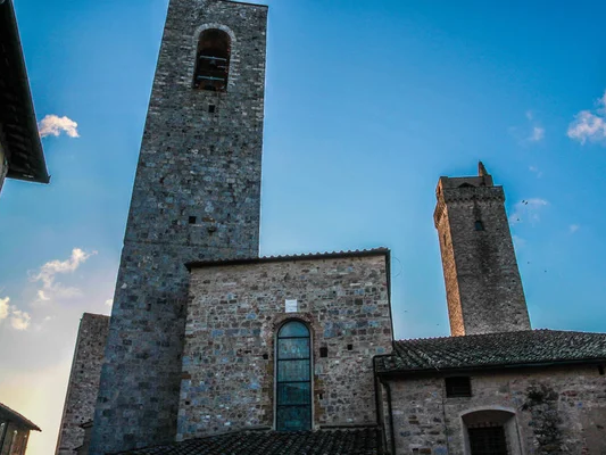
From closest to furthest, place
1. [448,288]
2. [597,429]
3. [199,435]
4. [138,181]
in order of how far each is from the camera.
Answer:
[597,429] < [199,435] < [138,181] < [448,288]

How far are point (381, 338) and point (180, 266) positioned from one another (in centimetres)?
615

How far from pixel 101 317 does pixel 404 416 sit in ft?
44.6

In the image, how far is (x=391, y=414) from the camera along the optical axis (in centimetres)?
900

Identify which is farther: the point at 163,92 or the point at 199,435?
the point at 163,92

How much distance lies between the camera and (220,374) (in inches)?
423

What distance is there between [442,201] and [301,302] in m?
19.5

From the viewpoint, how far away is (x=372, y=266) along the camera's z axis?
11449mm

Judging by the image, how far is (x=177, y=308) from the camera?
13041 millimetres

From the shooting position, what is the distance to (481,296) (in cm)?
2420

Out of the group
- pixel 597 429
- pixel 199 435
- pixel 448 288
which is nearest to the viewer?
pixel 597 429

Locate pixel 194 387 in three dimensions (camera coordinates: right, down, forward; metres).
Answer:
(-2.40, 3.55, 10.67)

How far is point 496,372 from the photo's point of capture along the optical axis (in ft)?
29.9

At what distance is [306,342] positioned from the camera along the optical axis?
11.0 metres

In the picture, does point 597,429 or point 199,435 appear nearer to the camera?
point 597,429

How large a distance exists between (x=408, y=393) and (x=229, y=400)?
3911mm

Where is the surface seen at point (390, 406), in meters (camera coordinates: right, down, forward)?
(1.67, 3.42, 9.07)

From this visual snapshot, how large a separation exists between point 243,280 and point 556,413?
7191 mm

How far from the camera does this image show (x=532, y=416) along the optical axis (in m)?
8.70

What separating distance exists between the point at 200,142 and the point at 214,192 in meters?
1.98

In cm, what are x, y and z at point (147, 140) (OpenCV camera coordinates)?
(-502, -281, 1554)

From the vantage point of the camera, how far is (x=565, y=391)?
880 cm
